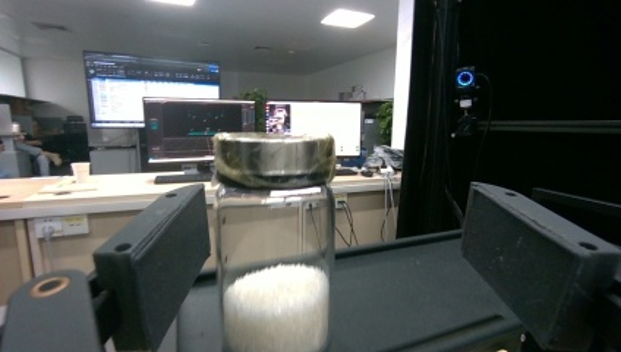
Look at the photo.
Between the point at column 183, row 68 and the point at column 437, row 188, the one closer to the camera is the point at column 437, row 188.
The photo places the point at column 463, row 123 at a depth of 1.14 metres.
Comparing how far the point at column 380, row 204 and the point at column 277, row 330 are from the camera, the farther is the point at column 380, row 204.
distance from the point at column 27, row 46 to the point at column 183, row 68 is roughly 2.42 metres
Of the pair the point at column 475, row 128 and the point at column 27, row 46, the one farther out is the point at column 27, row 46.
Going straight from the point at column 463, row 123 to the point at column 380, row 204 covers 0.62 metres.
